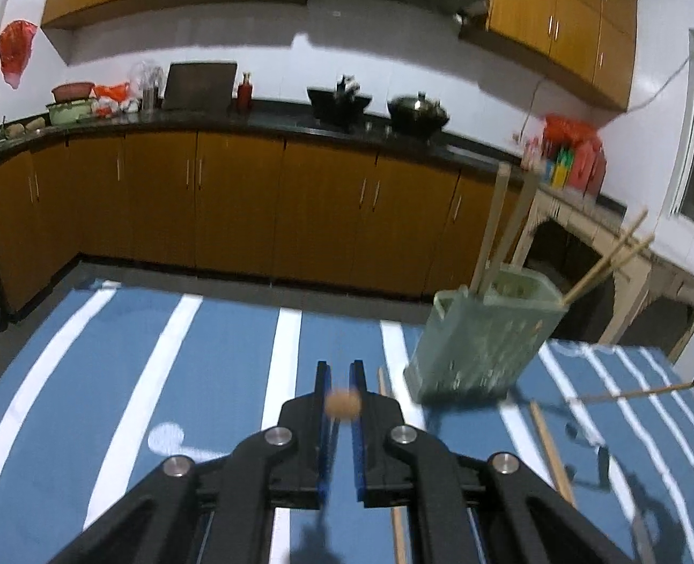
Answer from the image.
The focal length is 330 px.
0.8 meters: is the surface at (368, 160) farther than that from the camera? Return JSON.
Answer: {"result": true}
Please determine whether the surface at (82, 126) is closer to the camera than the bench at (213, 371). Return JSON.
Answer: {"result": false}
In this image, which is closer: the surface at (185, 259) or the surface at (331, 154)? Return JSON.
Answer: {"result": "surface at (331, 154)"}
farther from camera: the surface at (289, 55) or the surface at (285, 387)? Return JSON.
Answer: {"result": "surface at (289, 55)"}
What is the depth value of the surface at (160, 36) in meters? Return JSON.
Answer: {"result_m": 1.31}
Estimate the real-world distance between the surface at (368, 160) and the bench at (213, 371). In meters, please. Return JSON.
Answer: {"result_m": 1.18}
